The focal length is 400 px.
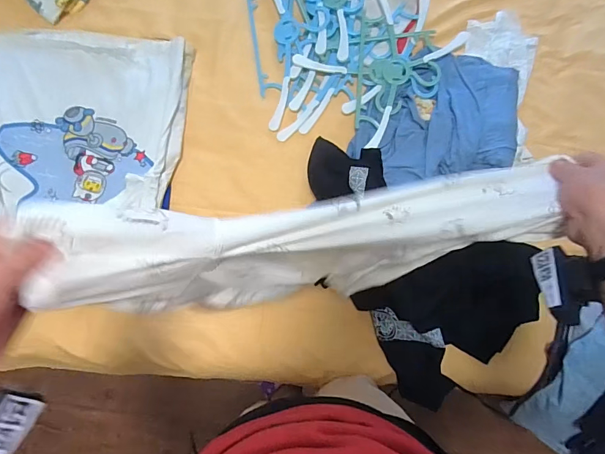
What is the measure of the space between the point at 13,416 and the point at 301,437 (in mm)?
197

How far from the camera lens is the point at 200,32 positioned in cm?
83.3

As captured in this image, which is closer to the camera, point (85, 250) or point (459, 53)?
point (85, 250)

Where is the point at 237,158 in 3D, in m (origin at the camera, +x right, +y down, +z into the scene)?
(-0.130, -0.138, 0.791)

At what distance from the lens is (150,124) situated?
2.512 ft

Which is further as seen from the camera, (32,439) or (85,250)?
(32,439)

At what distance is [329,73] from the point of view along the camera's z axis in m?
0.79

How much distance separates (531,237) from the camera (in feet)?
1.51

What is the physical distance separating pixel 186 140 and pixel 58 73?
27.6cm

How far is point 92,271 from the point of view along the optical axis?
298mm

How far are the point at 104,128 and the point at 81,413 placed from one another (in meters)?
0.87

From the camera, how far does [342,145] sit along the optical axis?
2.560ft

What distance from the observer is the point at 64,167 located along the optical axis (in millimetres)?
760

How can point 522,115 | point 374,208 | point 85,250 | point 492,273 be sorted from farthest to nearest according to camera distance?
point 522,115 → point 492,273 → point 374,208 → point 85,250

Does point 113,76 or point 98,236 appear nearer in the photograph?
point 98,236

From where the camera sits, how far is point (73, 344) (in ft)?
2.42

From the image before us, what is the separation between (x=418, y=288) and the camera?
721 millimetres

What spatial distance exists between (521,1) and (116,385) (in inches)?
56.85

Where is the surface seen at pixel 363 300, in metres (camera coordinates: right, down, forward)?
(0.113, 0.137, 0.733)

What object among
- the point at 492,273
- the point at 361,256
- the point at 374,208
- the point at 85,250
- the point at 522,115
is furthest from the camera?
the point at 522,115

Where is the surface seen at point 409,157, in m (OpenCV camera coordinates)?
(0.208, -0.135, 0.770)

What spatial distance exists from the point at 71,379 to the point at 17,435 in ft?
3.43

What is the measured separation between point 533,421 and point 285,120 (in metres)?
0.76
